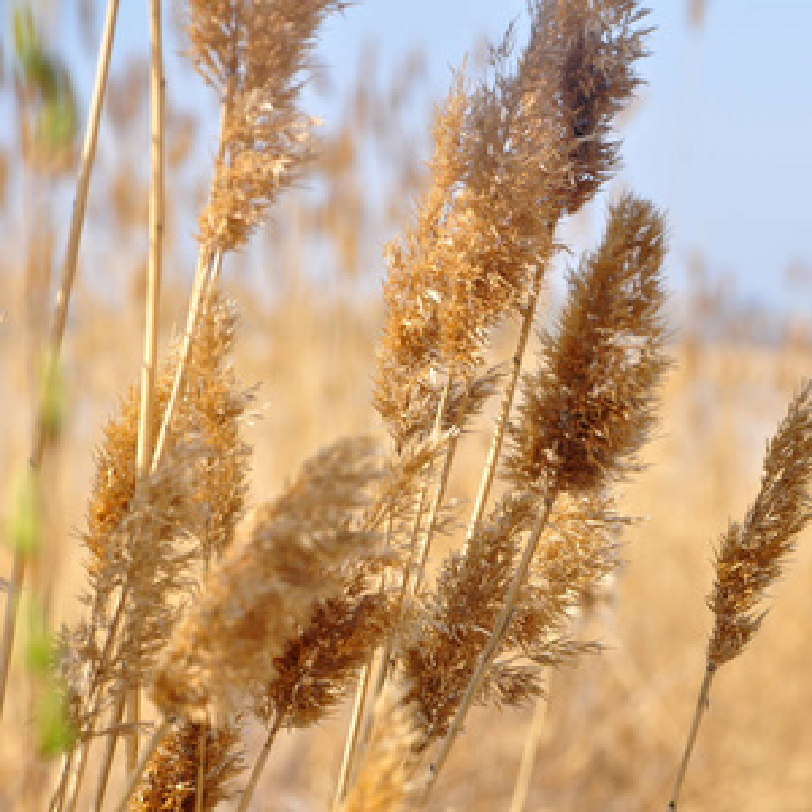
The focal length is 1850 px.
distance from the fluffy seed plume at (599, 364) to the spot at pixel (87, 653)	0.38 m.
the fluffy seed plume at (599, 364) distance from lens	1.23 m.
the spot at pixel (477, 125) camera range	1.23 m.
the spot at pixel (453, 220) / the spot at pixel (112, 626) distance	0.35 m.
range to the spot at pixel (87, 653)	1.19 m.
